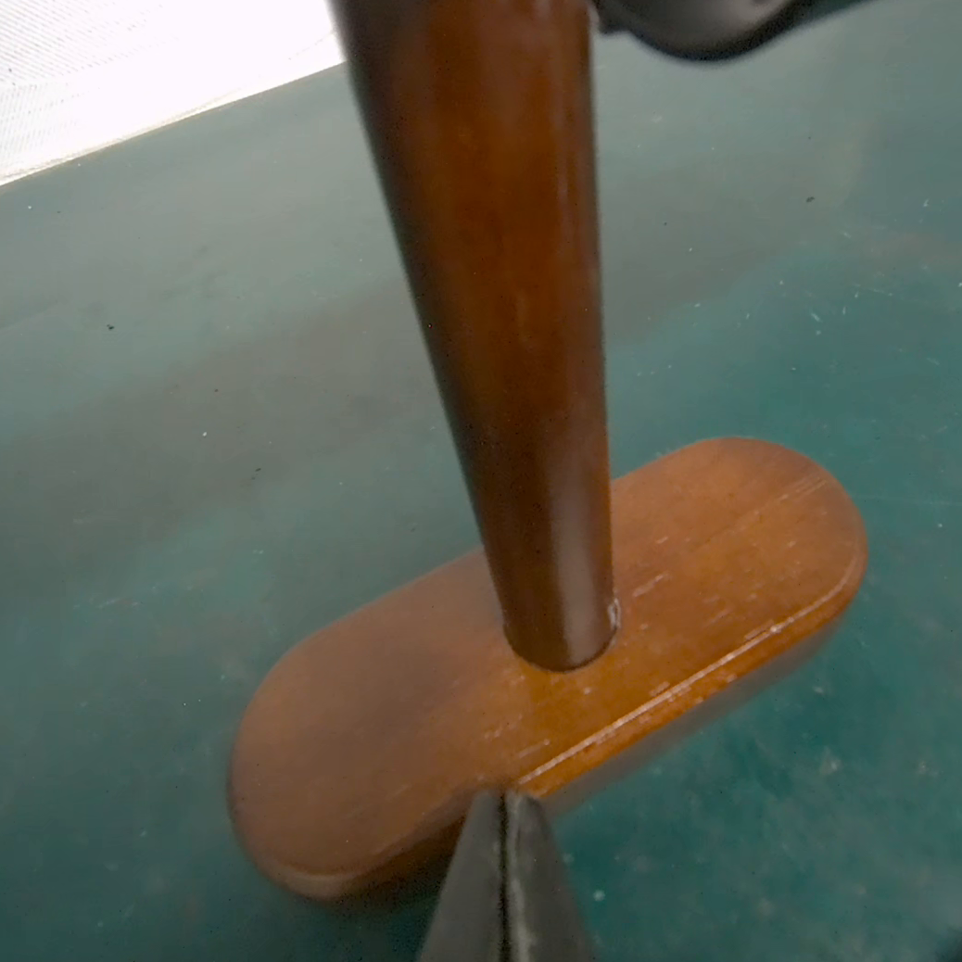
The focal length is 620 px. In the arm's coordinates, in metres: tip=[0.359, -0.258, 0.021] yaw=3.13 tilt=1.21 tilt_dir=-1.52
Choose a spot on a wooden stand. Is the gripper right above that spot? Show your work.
Wooden stand: at (398, 764)
Spot straight below the gripper: (517, 856)
Error right in the image: about -0.018 m
Error up in the image: about 0.010 m
Image right, in the arm's axes = (cos(yaw), sin(yaw)) = (cos(3.13), sin(3.13)) = (-1.000, 0.012)
Image up, in the arm's axes = (-sin(yaw), cos(yaw)) = (-0.012, -1.000)
Move = error right * image right + error up * image up = -0.018 * (-1.000, 0.012) + 0.010 * (-0.012, -1.000) = (0.018, -0.010) m
Target = tip + move = (0.359, -0.258) + (0.018, -0.010) = (0.377, -0.268) m
Distance to move = sqrt(0.018^2 + (-0.010)^2) = 0.021 m
Lined up (within 0.02 m)? 0.021 >= 0.02, so no
